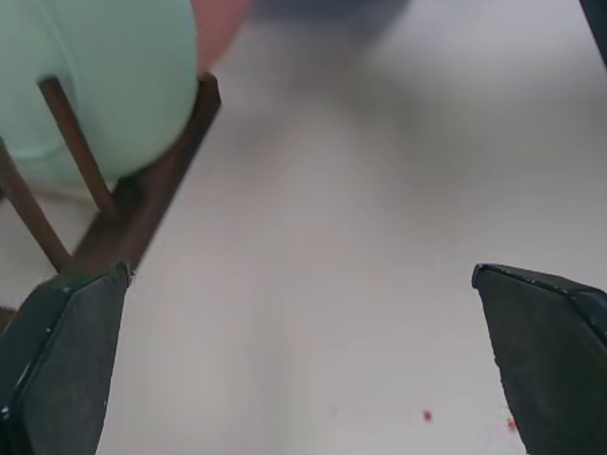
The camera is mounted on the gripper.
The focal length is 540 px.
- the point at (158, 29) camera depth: 18.5 centimeters.
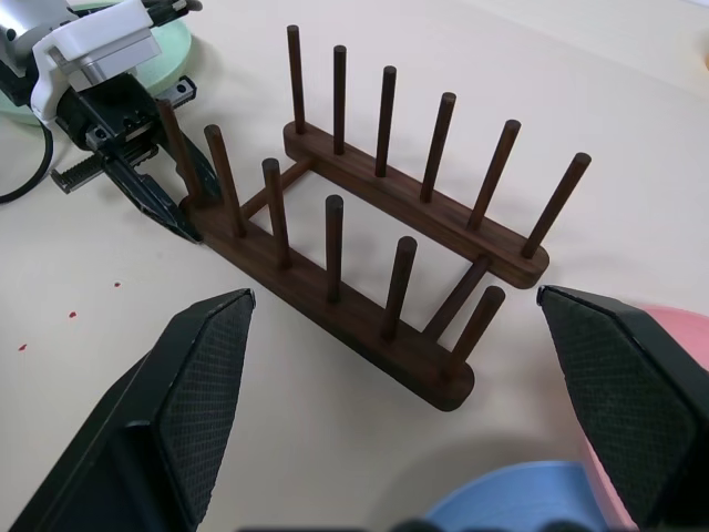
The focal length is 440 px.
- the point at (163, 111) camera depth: 22.8 centimeters.
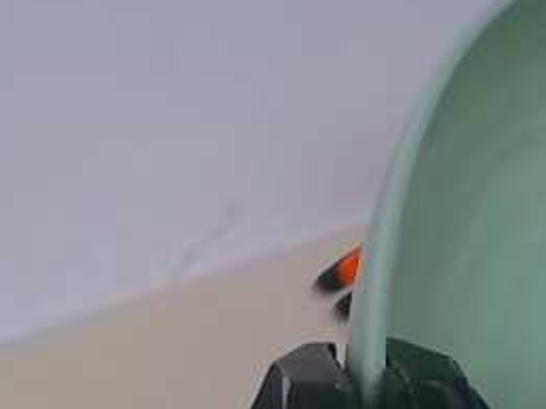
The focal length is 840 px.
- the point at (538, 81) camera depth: 14.8 centimeters.
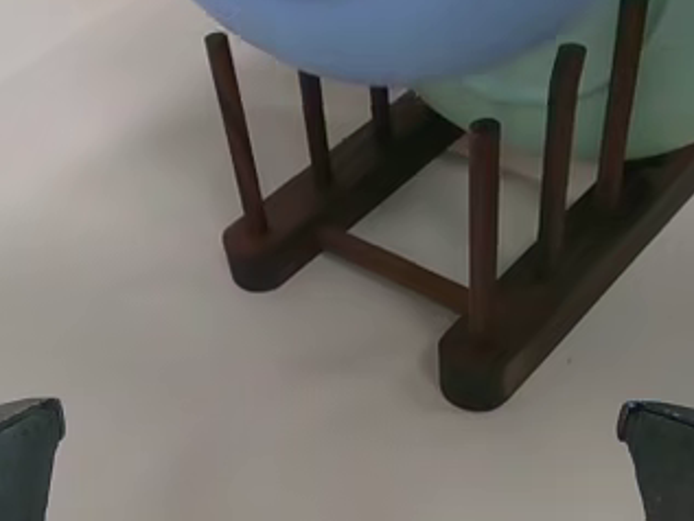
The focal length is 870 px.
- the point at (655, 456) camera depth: 9.9 centimeters.
